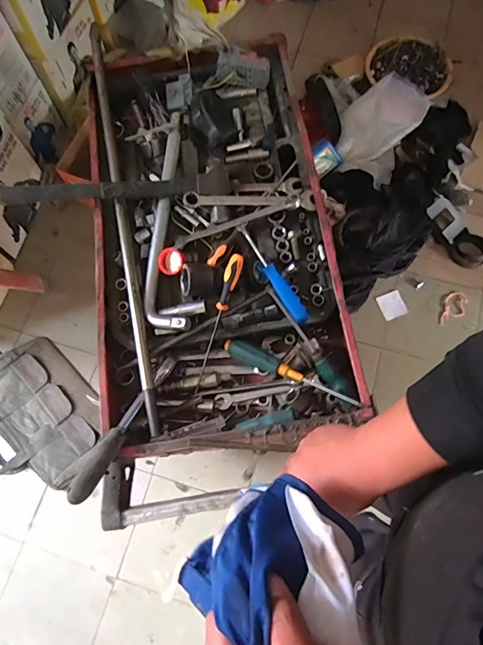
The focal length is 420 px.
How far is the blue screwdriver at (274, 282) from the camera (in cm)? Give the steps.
Edges: (242, 229), (305, 322)
Actual size across the view ~ 17.5 cm
Size in pixels = sqrt((305 - 242)**2 + (322 - 229)**2) = 112 px
Depth = focal length * actual size / size in pixels = 420 * 17.5 / 112 = 65.6 cm
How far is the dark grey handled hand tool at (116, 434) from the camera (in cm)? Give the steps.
Edges: (166, 358), (71, 504)
Actual size across the view ~ 24.7 cm
Size in pixels = sqrt((166 - 71)**2 + (504 - 358)**2) = 174 px
Depth = focal length * actual size / size in pixels = 420 * 24.7 / 174 = 59.6 cm
